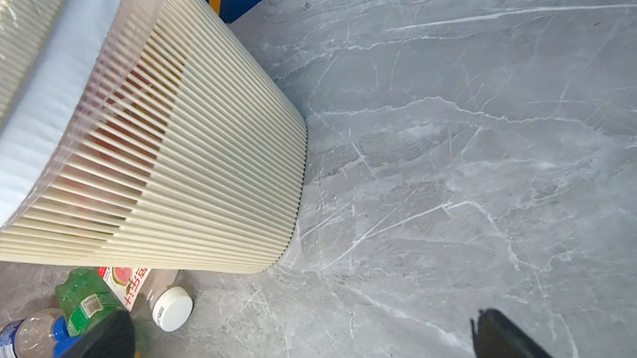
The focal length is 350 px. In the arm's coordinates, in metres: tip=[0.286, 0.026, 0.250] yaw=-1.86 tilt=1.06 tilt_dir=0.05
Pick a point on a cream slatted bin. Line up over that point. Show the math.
Cream slatted bin: at (68, 124)
Spot straight below the gripper: (448, 328)
Offset right in the picture ≈ -0.122 m
Offset up in the picture ≈ 0.085 m
Picture right, in the arm's axes = (cos(yaw), sin(yaw)) = (cos(-1.86), sin(-1.86)) = (-0.285, -0.958)
Picture up, in the arm's axes = (-sin(yaw), cos(yaw)) = (0.958, -0.285)
Move = offset right * picture right + offset up * picture up = -0.122 * (-0.285, -0.958) + 0.085 * (0.958, -0.285) = (0.116, 0.093) m
Goal = tip + move = (0.286, 0.026) + (0.116, 0.093) = (0.402, 0.119) m
Length of the move = sqrt(0.116^2 + 0.093^2) = 0.149 m
Lined up before the move (within 0.02 m)? 0.149 >= 0.02, so no
